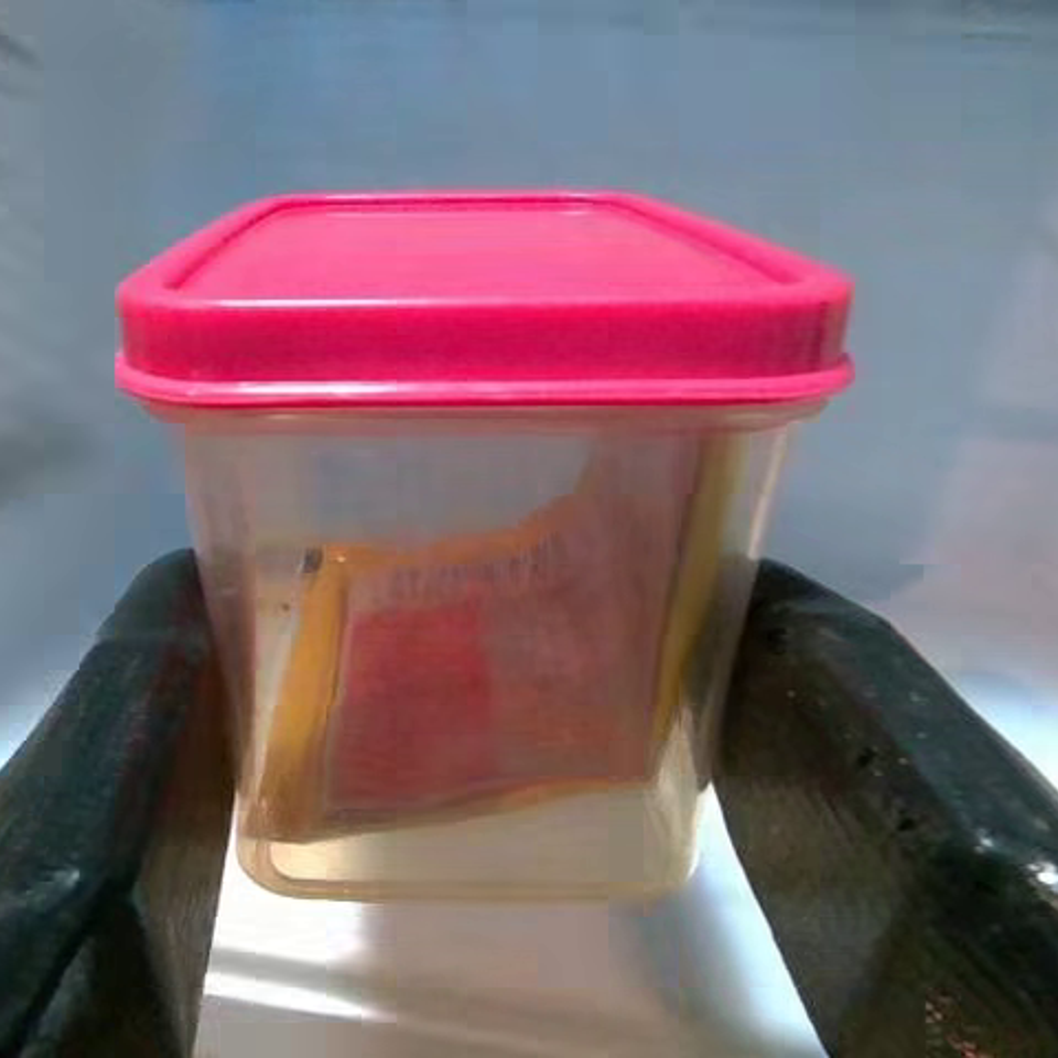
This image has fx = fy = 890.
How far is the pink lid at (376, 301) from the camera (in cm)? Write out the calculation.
Actual span ≈ 5.6 cm
Endpoints: (117, 304), (851, 297)
Apparent span = √((851 - 117)² + (304 - 297)²) = 734 px
Distance from the camera = focal length · actual span / apparent span = 890 · 5.6 / 734 = 6.8 cm
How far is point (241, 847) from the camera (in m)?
0.10
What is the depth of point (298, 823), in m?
0.10
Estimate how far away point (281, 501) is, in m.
0.07
